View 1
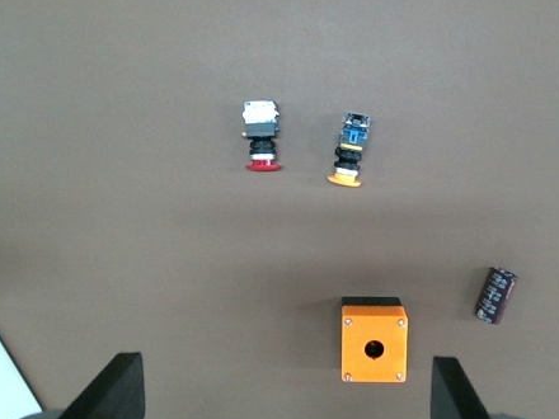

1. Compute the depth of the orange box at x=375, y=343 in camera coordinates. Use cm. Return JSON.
{"value_cm": 56.3}
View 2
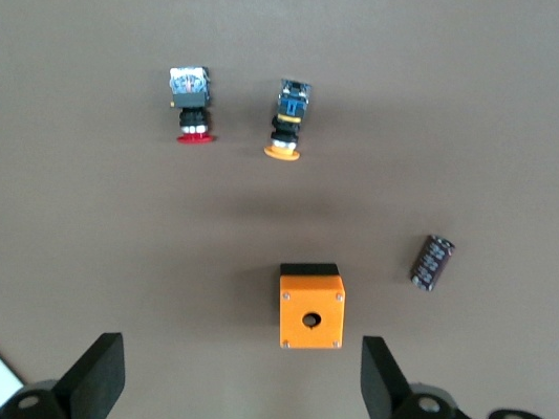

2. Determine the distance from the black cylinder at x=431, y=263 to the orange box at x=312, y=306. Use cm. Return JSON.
{"value_cm": 15.3}
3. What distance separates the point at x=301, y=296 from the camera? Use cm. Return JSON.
{"value_cm": 45.5}
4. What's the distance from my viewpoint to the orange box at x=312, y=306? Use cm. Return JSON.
{"value_cm": 45.9}
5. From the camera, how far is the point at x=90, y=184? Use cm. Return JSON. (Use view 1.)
{"value_cm": 61.3}
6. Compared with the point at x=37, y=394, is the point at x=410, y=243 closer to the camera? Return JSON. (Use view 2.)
{"value": false}
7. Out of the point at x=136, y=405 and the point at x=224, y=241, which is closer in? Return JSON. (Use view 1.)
{"value": "point at x=136, y=405"}
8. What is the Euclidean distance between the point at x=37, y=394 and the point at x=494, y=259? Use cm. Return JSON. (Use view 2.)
{"value_cm": 51.7}
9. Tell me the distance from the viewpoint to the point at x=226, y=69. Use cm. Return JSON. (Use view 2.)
{"value_cm": 42.2}
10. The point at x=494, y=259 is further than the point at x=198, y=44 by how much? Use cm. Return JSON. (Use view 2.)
{"value_cm": 9.7}
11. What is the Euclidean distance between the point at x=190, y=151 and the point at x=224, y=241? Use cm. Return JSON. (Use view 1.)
{"value_cm": 11.6}
